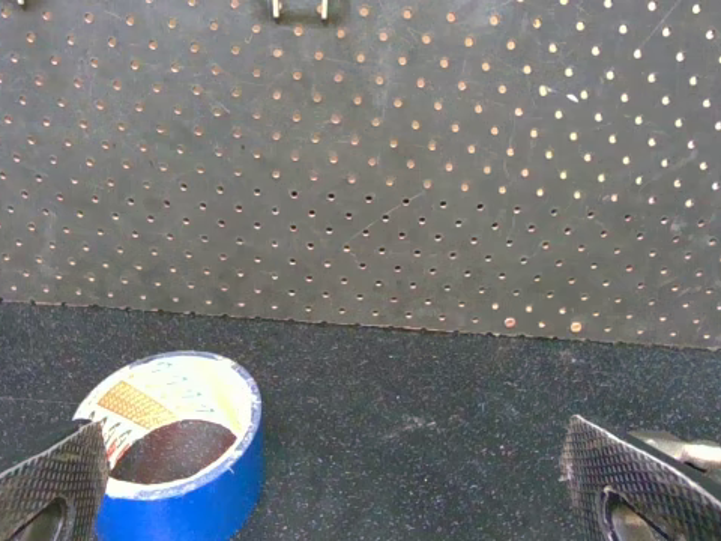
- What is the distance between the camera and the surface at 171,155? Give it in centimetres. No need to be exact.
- About 33 centimetres.
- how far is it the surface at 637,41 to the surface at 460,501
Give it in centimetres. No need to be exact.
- About 29 centimetres.
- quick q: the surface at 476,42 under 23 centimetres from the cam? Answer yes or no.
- No.
